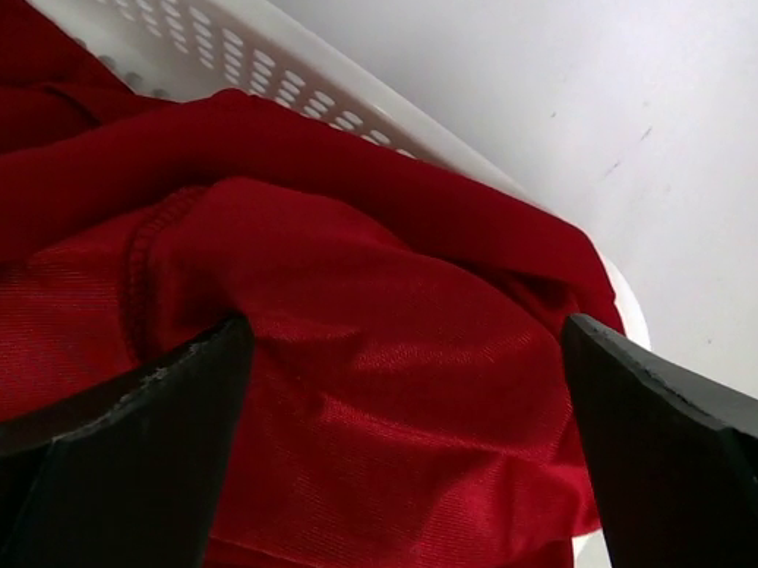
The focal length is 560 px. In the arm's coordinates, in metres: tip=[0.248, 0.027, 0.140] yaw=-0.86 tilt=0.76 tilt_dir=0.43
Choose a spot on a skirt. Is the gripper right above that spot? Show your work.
Skirt: at (378, 390)
Going straight down, the gripper lands at: (408, 324)
Gap right in the image ≈ -0.010 m
Gap up in the image ≈ -0.014 m
Image right, in the arm's axes = (cos(yaw), sin(yaw)) = (cos(-0.86), sin(-0.86)) = (0.652, -0.758)
Image up, in the arm's axes = (-sin(yaw), cos(yaw)) = (0.758, 0.652)
Move = gap right · image right + gap up · image up = -0.010 · (0.652, -0.758) + (-0.014) · (0.758, 0.652) = (-0.017, -0.002) m
Goal = tip + move = (0.248, 0.027) + (-0.017, -0.002) = (0.231, 0.025) m
Length of the move = √((-0.017)² + (-0.002)²) = 0.017 m
Lined up (within 0.02 m)? 0.017 < 0.02, so yes
